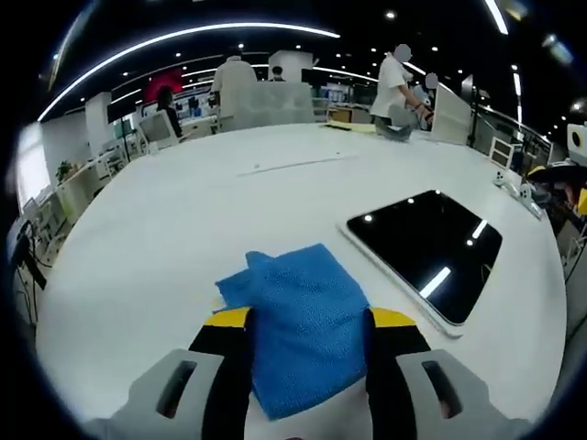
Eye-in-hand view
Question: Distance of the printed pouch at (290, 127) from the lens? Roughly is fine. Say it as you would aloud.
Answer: no printed pouch in this image

Question: Find the blue cleaning cloth and give the pixel.
Answer: (295, 323)

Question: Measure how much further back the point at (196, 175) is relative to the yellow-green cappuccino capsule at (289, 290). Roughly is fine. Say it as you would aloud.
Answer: no yellow-green cappuccino capsule in this image

Question: Point to a white table.
Answer: (183, 211)

